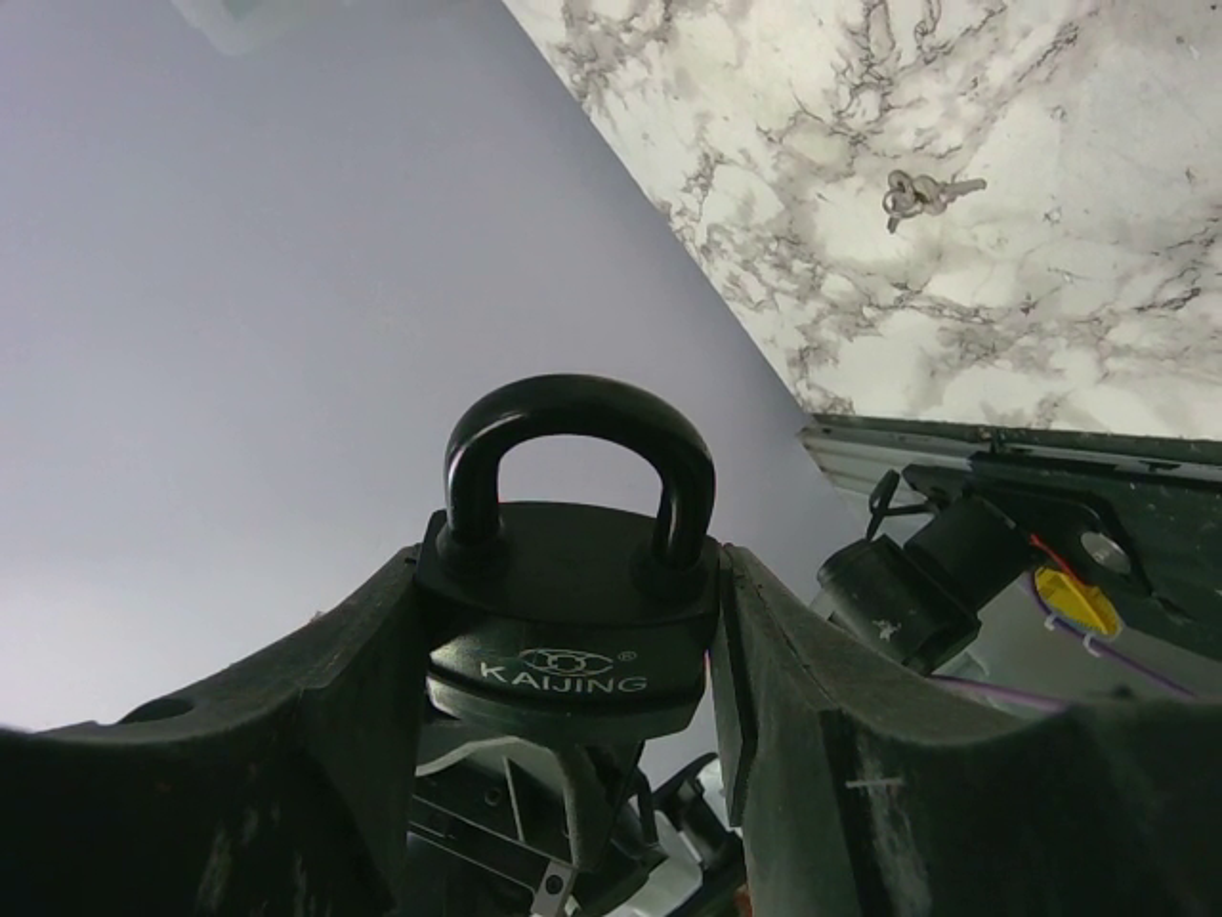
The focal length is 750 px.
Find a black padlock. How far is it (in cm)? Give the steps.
Pixel: (569, 610)
Endpoints: (421, 555), (717, 563)
Size in the image = √((717 − 421)² + (563 − 555)²) = 296 px
True size ≈ 5.1 cm
Distance = focal length × true size ÷ size in the image = 750 × 5.1 ÷ 296 = 12.9 cm
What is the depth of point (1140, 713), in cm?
3.3
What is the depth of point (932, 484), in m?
0.55
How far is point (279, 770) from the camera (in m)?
0.07
